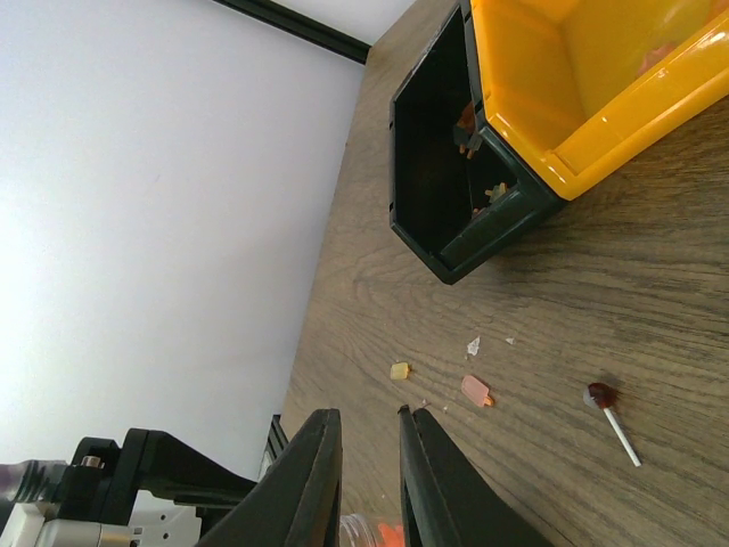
If pixel size alone were used to judge real size, would that method overestimate or underestimate the yellow ice-lolly sweet at <401, 369> relative to the lollipop at <600, 396>?
underestimate
If crop_x is updated from the yellow ice-lolly sweet at <401, 369>'s center x to the lollipop at <600, 396>'s center x, does the crop move toward the left or right?
right
If I put my fingers on the right side of the lollipop at <600, 396>, from the camera's view, are they between the lollipop at <600, 396> and the yellow ice-lolly sweet at <401, 369>?
no
If a torch held at the camera lights two identical objects, which ends up lit more weakly, the yellow ice-lolly sweet at <401, 369> or the lollipop at <600, 396>?
the yellow ice-lolly sweet
